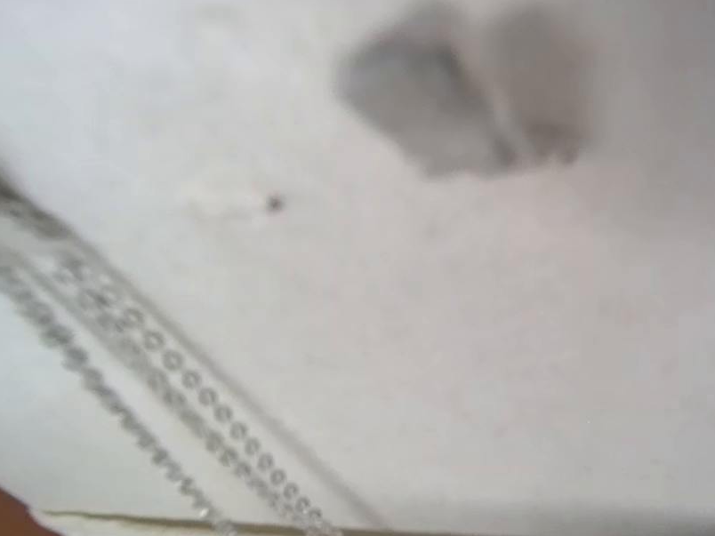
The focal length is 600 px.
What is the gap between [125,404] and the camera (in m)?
0.09

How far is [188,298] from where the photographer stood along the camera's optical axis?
0.210 feet

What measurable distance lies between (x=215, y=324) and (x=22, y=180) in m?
0.02

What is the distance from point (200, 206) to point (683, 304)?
0.04 metres

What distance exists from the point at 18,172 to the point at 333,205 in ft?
0.09

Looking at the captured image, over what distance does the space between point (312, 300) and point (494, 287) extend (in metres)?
0.02

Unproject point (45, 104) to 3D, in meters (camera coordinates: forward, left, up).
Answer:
(0.051, 0.023, 0.011)

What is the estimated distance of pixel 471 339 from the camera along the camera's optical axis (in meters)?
0.06

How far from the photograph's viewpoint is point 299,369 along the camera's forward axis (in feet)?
0.23

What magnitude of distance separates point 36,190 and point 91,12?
18 mm

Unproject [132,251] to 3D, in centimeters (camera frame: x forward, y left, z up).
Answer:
(6.0, 2.0, 0.1)

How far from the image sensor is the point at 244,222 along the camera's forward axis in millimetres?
54

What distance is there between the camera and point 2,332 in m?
0.08

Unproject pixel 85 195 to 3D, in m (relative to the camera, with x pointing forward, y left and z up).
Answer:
(0.057, 0.022, 0.006)

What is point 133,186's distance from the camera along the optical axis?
0.05 meters

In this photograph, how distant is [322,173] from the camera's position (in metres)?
0.05

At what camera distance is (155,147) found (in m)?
0.05
